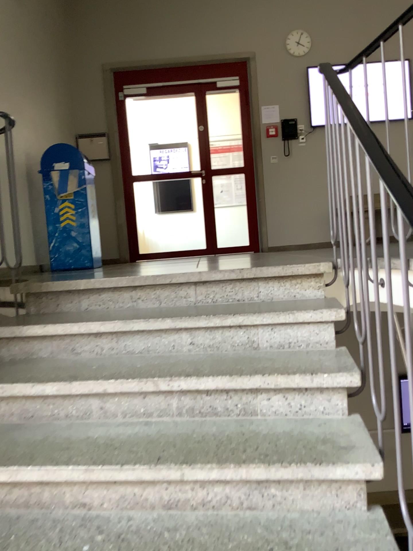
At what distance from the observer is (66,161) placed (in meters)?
3.96

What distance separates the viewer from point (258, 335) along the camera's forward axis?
189 centimetres

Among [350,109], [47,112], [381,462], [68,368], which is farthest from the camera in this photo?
[47,112]

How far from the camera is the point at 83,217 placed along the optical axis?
155 inches

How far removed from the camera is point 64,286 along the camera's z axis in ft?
8.18

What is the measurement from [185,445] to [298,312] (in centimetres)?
73

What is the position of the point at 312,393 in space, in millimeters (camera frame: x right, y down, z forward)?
(372, 435, 1598)

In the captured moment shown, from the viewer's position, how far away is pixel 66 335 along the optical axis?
6.73 feet

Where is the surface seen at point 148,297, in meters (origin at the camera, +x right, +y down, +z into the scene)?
(-0.28, 0.14, 2.26)

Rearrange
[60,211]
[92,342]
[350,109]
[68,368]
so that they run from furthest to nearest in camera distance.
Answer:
[60,211]
[92,342]
[68,368]
[350,109]

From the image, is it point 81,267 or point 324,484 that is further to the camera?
point 81,267

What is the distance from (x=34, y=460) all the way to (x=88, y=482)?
0.60ft

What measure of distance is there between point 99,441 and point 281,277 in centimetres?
112

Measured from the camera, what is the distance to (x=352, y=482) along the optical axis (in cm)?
131

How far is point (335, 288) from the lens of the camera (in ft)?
6.81

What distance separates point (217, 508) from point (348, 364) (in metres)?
0.67

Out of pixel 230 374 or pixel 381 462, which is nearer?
pixel 381 462

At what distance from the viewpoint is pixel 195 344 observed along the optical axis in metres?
1.88

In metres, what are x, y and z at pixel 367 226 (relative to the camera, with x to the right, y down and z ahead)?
(0.46, -0.12, 1.28)

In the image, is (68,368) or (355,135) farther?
(68,368)

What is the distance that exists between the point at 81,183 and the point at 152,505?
3099 millimetres

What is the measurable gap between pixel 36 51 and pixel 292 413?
13.6 feet

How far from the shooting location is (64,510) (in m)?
1.38
